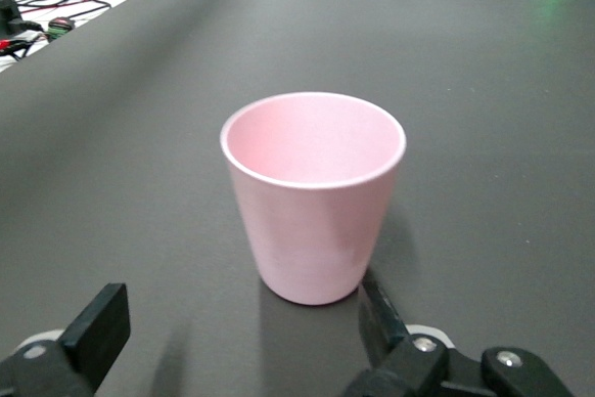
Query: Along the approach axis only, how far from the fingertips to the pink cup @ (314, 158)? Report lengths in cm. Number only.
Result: 4.8
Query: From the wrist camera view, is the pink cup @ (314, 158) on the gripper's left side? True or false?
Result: false
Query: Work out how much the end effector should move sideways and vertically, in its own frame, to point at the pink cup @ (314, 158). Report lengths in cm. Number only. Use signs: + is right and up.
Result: [3.3, 5.9]
